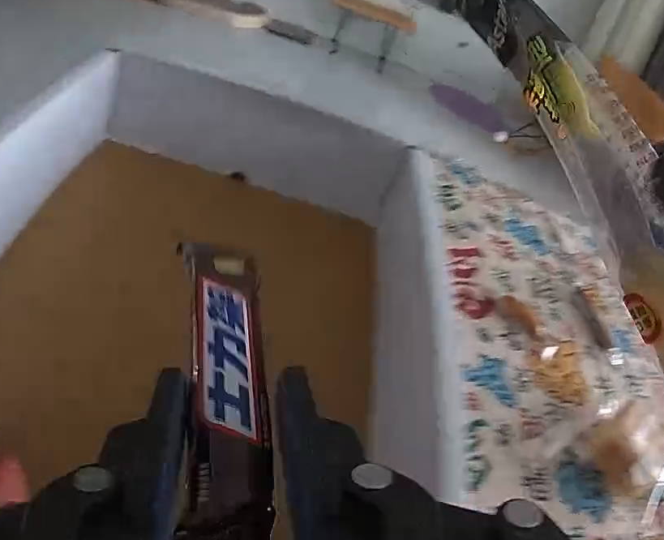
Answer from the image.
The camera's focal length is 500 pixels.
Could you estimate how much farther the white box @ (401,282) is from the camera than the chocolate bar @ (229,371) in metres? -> ~0.252 m
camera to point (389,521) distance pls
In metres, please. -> ~0.072 m
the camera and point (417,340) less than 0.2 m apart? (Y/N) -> N
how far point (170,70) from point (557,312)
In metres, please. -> ~0.482 m
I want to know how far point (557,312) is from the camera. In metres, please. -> ~0.538 m
